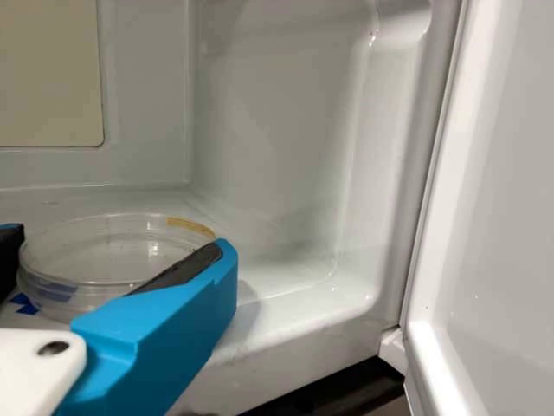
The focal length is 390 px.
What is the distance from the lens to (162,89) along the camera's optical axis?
36.3 cm

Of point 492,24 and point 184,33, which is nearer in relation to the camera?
point 492,24

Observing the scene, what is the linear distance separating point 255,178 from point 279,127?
47mm

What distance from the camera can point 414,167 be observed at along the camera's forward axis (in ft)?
0.585

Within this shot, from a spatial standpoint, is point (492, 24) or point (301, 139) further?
point (301, 139)

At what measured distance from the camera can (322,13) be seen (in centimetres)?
21.4

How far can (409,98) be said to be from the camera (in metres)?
0.172

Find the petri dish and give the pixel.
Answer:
(99, 251)

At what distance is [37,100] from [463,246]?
330 millimetres

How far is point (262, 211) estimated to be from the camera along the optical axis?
0.284 m

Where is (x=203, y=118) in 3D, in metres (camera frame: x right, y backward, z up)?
(-0.067, -0.360, 0.082)

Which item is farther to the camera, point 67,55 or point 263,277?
point 67,55

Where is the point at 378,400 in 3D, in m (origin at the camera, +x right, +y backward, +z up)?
(0.052, -0.201, -0.099)

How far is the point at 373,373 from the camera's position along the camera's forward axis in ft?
0.688

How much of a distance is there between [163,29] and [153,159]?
11.7 centimetres

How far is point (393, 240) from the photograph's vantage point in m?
0.191

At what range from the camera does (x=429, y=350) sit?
0.496ft

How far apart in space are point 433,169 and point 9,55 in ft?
1.042
